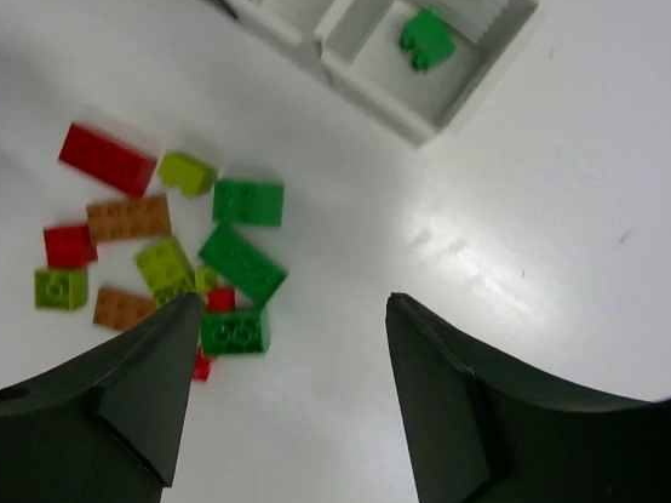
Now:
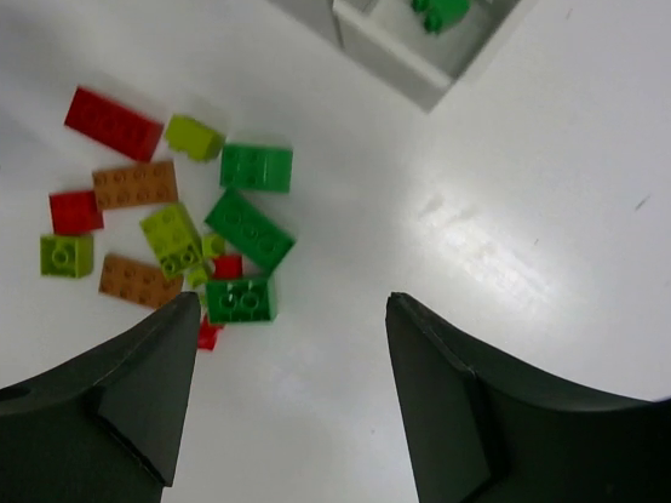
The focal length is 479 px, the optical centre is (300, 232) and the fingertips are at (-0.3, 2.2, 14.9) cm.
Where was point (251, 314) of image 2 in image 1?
[244, 346]
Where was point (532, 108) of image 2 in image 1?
[518, 145]
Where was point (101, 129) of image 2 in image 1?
[94, 164]
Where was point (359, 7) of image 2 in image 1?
[346, 56]
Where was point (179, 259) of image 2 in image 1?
[173, 293]
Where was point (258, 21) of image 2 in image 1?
[248, 59]
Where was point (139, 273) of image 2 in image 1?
[133, 305]
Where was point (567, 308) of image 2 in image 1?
[554, 339]
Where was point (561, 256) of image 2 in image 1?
[547, 288]
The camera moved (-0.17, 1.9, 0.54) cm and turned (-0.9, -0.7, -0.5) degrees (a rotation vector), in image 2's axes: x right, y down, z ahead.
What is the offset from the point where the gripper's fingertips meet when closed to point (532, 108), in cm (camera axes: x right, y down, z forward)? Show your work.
Same point in image 1: (518, 145)
Lens distortion: small
With the camera's turn undone = (518, 145) rotated by (0.9, 0.7, 0.5) degrees = (527, 139)
Parallax in y = 139 − 108 = 31 px
Pixels from centre = 139 − 232 = -93 px
Depth = (focal length × move down − pixels from centre × move ahead) ÷ parallax = (479 × 1.9 − (-93) × 0.54) ÷ 31 = (910.1 − (-50.22)) ÷ 31 = 960.32 ÷ 31 = 31.0 cm
Right of the camera ≈ 15.2 cm
Down from the camera ≈ -8.1 cm
Offset = (right, down, depth) − fingertips = (15.2, -8.1, 31.0) − (-0.3, 2.2, 14.9) = (15.5, -10.3, 16.1) cm
Between the fingers? no
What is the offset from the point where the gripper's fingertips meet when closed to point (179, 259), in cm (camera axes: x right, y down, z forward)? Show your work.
Same point in image 1: (173, 293)
Lens distortion: small
With the camera's turn undone = (173, 293) rotated by (0.9, 0.7, 0.5) degrees = (179, 284)
Parallax in y = 284 − 259 = 25 px
Pixels from centre = 284 − 232 = 52 px
Depth = (focal length × move down − pixels from centre × move ahead) ÷ parallax = (479 × 1.9 − 52 × 0.54) ÷ 25 = (910.1 − 28.08) ÷ 25 = 882.02 ÷ 25 = 35.3 cm
Right of the camera = (x − centre x) × depth ÷ focal length = (179 − 300) × 35.3 ÷ 479 = -8.9 cm
Down from the camera = (y − centre y) × depth ÷ focal length = (259 − 232) × 35.3 ÷ 479 = 2.0 cm
Offset = (right, down, depth) − fingertips = (-8.9, 2.0, 35.3) − (-0.3, 2.2, 14.9) = (-8.6, -0.2, 20.4) cm
Between the fingers? no
